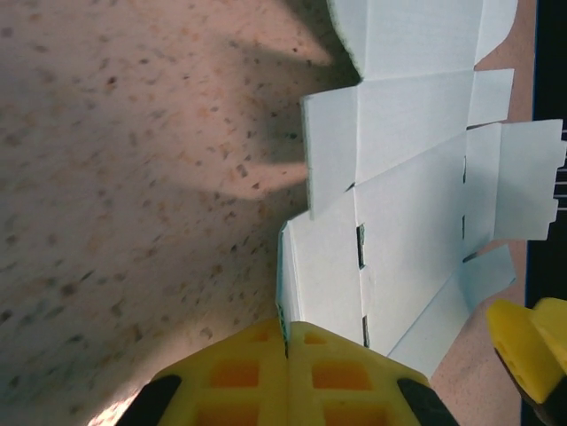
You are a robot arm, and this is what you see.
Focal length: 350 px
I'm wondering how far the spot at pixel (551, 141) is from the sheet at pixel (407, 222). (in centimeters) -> approx. 17 centimeters
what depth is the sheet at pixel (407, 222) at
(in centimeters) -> approx. 18 centimeters
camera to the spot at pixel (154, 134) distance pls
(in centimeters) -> approx. 9 centimeters
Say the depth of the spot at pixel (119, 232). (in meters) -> approx. 0.09 meters
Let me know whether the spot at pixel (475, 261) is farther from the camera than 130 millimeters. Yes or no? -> yes
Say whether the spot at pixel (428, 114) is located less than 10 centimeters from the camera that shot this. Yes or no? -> no
